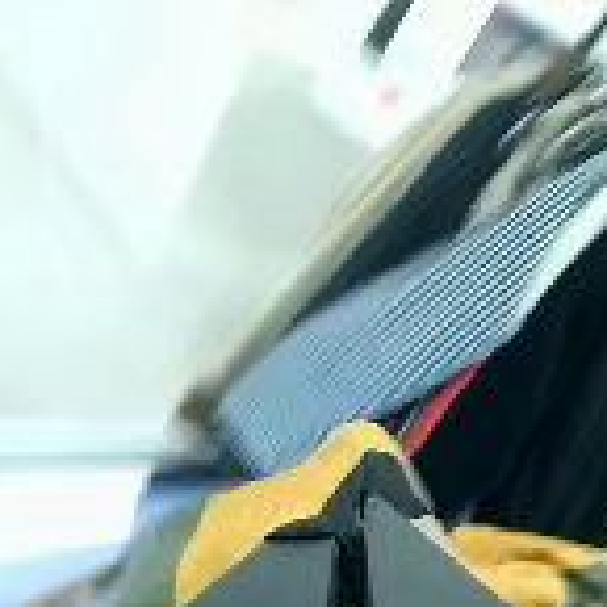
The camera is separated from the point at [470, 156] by 121.7 cm.
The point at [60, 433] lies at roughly 117.1 cm from the camera.
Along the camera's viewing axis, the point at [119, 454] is 119.4 cm out.
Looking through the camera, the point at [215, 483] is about 124.3 cm away.
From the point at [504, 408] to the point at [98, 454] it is 50.4 cm.
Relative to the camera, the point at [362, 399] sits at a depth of 114.4 cm.
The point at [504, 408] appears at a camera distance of 126.3 cm.
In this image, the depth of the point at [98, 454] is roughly 118.0 cm.
